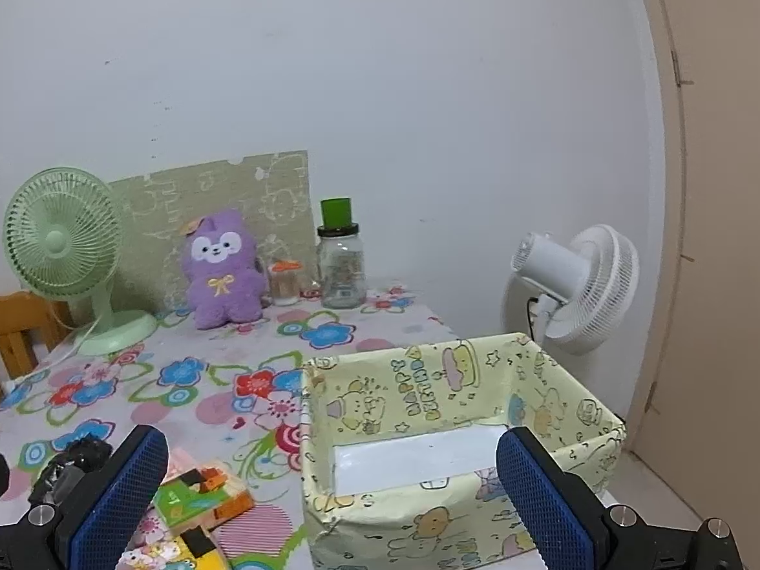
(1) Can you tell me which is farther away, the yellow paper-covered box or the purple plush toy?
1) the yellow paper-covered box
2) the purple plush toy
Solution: 2
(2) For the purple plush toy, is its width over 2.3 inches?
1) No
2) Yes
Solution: 2
